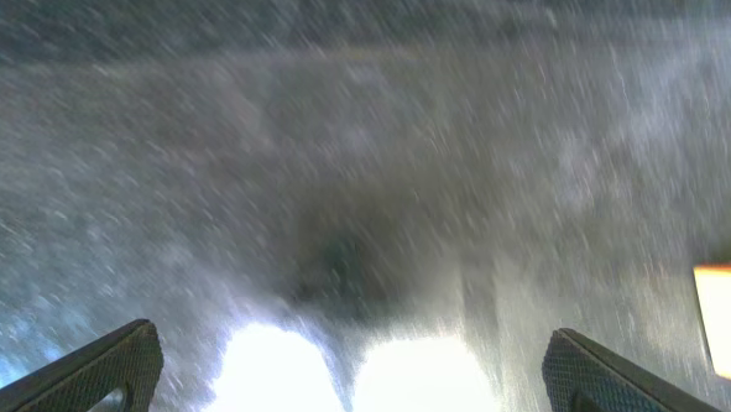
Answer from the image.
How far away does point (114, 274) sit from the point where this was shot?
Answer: Point (114, 274) sits about 21.5 cm away.
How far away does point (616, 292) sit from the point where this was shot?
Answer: Point (616, 292) sits about 22.7 cm away.
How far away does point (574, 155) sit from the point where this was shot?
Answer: Point (574, 155) sits about 23.7 cm away.
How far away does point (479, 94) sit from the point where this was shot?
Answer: Point (479, 94) sits about 23.9 cm away.
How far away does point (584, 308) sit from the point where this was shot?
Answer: Point (584, 308) sits about 22.5 cm away.
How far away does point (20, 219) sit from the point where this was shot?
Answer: Point (20, 219) sits about 21.7 cm away.
